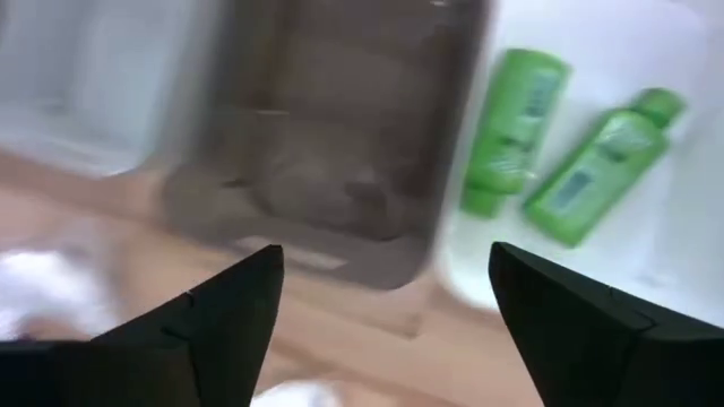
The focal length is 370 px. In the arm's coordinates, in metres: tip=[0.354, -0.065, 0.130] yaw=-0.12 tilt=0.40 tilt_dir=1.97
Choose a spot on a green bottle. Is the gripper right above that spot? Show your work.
Green bottle: pixel (600, 173)
Spot straight below the gripper: (419, 227)
Offset right in the picture: about 0.100 m
Offset up in the picture: about 0.034 m
Picture right, in the arm's axes = (cos(yaw), sin(yaw)) = (cos(-0.12), sin(-0.12)) = (0.993, -0.120)
Picture up, in the arm's axes = (-sin(yaw), cos(yaw)) = (0.120, 0.993)
Move = offset right * picture right + offset up * picture up = 0.100 * (0.993, -0.120) + 0.034 * (0.120, 0.993) = (0.103, 0.022) m
Goal = tip + move = (0.354, -0.065) + (0.103, 0.022) = (0.457, -0.043) m
Distance to move = sqrt(0.103^2 + 0.022^2) = 0.105 m
Lined up (within 0.02 m)? 0.105 >= 0.02, so no
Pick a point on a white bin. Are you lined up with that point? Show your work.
White bin: pixel (637, 44)
Spot straight below the gripper: (419, 227)
Offset right in the picture: about 0.130 m
Offset up in the picture: about 0.114 m
Picture right, in the arm's axes = (cos(yaw), sin(yaw)) = (cos(-0.12), sin(-0.12)) = (0.993, -0.120)
Picture up, in the arm's axes = (-sin(yaw), cos(yaw)) = (0.120, 0.993)
Move = offset right * picture right + offset up * picture up = 0.130 * (0.993, -0.120) + 0.114 * (0.120, 0.993) = (0.143, 0.098) m
Goal = tip + move = (0.354, -0.065) + (0.143, 0.098) = (0.497, 0.033) m
Distance to move = sqrt(0.143^2 + 0.098^2) = 0.173 m
Lined up (within 0.02 m)? 0.173 >= 0.02, so no
